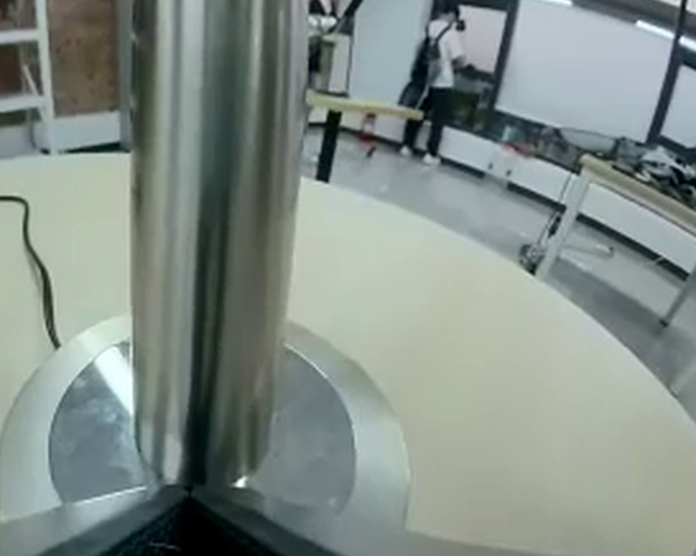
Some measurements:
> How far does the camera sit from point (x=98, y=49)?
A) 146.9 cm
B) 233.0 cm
B) 233.0 cm
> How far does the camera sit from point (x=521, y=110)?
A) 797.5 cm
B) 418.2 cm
B) 418.2 cm
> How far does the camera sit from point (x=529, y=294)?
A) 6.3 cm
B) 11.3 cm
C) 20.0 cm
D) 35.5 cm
D) 35.5 cm
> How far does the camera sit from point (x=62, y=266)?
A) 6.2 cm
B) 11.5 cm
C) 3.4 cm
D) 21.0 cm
D) 21.0 cm
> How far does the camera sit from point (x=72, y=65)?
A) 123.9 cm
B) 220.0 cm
B) 220.0 cm
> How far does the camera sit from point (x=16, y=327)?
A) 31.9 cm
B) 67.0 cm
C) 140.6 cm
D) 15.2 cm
D) 15.2 cm
